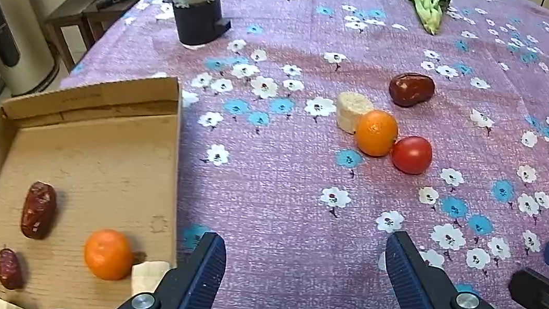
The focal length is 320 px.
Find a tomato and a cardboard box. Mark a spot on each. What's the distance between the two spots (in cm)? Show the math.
Tomato: at (412, 155), depth ~ 23.6 cm
Cardboard box: at (113, 157), depth ~ 23.3 cm
Gap in the image plane ~ 24.1 cm
Depth gap = 23.6 - 23.3 = 0.3 cm
Distance = sqrt(gap in the image plane**2 + depth gap**2) = sqrt(24.1**2 + 0.3**2) = 24.1 cm
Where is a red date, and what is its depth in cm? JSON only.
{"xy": [412, 89], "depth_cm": 27.9}
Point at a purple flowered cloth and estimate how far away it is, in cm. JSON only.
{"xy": [503, 136], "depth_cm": 27.1}
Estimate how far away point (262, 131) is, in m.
0.269
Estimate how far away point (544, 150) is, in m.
0.269
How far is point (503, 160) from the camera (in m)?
0.263
